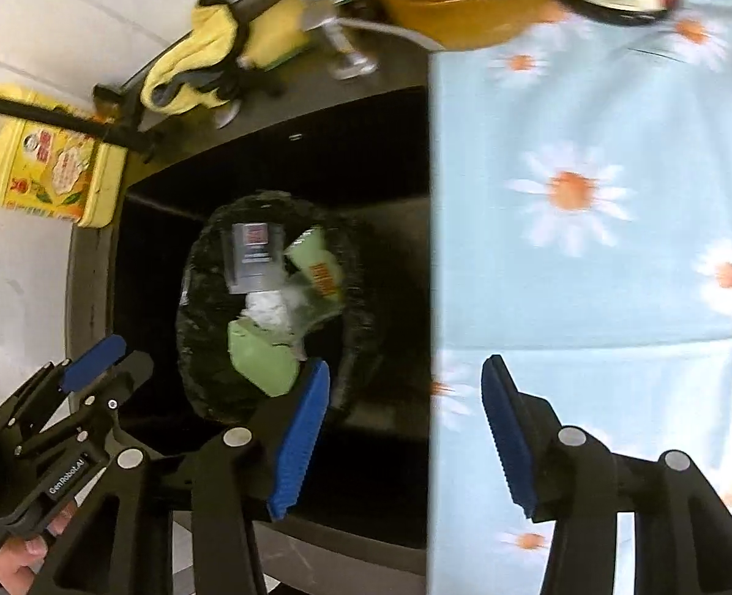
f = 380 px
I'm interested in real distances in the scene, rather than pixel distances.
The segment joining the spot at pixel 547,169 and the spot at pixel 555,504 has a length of 17.2 cm.
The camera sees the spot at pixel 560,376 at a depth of 17.0 cm.
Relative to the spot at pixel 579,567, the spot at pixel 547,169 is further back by 13.7 cm.
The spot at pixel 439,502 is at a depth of 19.4 cm.
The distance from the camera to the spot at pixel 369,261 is 29.2 cm.
